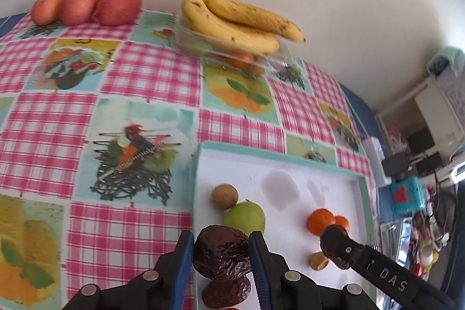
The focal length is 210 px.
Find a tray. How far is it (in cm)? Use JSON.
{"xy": [253, 171], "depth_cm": 23.9}
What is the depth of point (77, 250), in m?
0.146
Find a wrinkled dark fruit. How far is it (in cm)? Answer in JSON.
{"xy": [221, 247], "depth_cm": 11.3}
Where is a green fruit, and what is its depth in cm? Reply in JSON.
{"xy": [246, 217], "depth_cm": 17.8}
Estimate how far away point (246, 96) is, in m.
0.275
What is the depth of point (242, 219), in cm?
17.7
